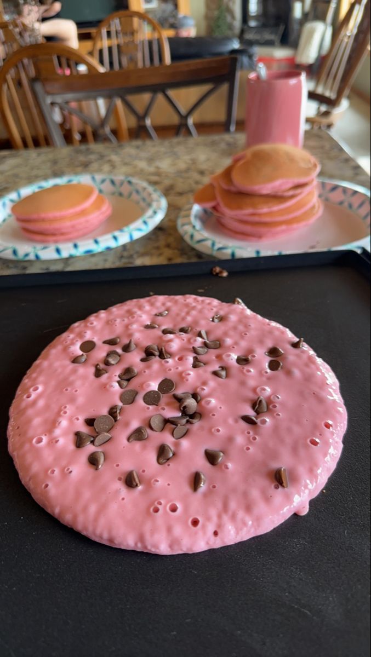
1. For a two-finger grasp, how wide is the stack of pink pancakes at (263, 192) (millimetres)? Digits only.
159
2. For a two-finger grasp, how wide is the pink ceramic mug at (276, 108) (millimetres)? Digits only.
94
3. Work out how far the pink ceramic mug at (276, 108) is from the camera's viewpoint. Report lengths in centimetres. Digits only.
104.5
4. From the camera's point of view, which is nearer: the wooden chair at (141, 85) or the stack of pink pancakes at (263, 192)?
stack of pink pancakes
